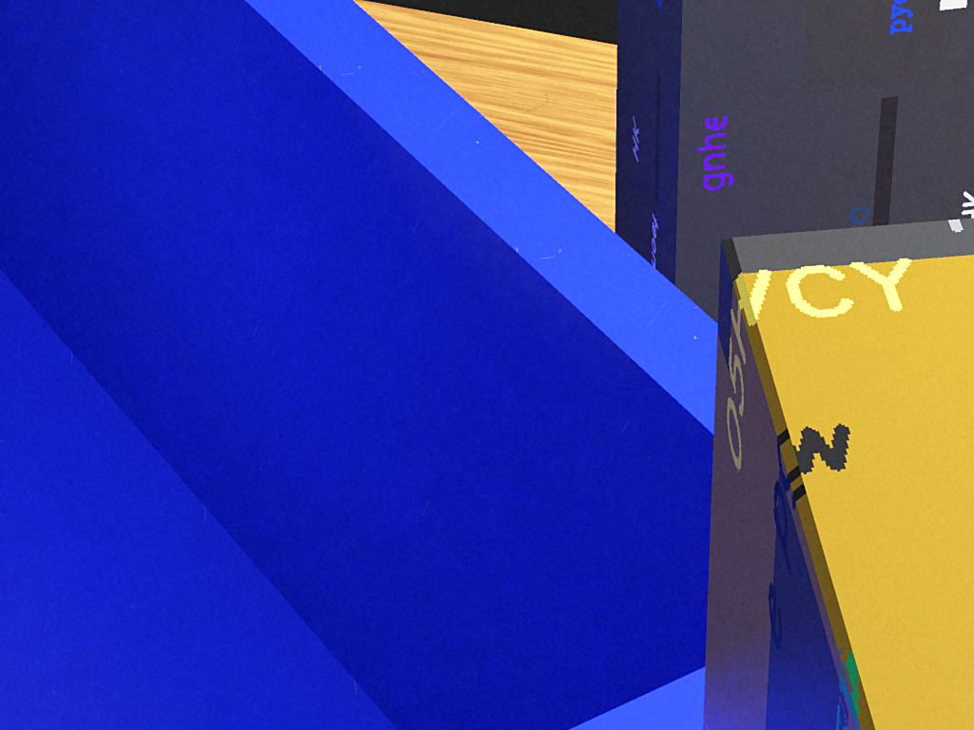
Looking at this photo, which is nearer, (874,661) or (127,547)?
(874,661)

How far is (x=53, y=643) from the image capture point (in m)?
0.534

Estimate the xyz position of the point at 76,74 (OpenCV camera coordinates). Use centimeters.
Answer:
(-6.8, -4.8, 54.0)

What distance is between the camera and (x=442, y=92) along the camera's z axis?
0.448 m

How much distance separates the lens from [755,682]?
0.906ft

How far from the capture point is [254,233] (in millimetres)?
496

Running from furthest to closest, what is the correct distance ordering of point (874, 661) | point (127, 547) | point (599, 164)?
point (599, 164) → point (127, 547) → point (874, 661)

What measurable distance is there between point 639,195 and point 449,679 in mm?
88

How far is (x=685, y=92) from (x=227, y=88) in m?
0.068

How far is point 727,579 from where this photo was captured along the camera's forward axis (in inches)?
11.33

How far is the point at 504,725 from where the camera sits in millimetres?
478

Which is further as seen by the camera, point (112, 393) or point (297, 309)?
point (112, 393)

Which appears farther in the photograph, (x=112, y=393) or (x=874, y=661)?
(x=112, y=393)

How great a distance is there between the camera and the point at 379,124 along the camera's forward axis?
0.442m

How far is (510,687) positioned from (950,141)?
0.108 m

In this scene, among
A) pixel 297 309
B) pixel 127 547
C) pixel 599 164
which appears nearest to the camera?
pixel 297 309

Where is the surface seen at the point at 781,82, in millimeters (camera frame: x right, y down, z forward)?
(44, -42, 486)

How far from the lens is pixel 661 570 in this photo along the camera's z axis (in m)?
0.415

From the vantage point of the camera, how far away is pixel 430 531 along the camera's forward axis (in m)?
0.477

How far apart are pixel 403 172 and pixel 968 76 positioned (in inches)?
3.90

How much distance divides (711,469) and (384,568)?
11.3 cm

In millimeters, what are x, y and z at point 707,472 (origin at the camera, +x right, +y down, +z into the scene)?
(27, 13, 395)

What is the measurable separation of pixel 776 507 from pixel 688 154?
23.7 cm
